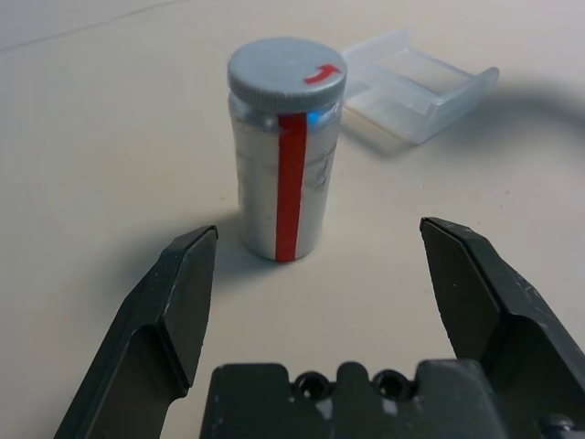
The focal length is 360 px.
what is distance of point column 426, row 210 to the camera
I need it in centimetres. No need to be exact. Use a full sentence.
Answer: Measured from the camera, point column 426, row 210 is 26 cm away.
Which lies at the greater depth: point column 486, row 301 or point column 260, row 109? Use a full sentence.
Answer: Of point column 486, row 301 and point column 260, row 109, the camera is farther from point column 260, row 109.
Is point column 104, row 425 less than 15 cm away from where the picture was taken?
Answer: yes
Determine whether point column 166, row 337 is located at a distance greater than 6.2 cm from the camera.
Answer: yes
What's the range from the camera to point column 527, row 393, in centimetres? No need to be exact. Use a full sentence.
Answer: Point column 527, row 393 lies at roughly 7 cm from the camera.
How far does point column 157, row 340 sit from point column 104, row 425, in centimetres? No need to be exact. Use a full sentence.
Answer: A straight line from point column 104, row 425 to point column 157, row 340 would be 2 cm long.
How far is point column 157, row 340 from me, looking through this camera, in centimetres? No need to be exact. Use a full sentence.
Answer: The picture puts point column 157, row 340 at a depth of 8 cm.
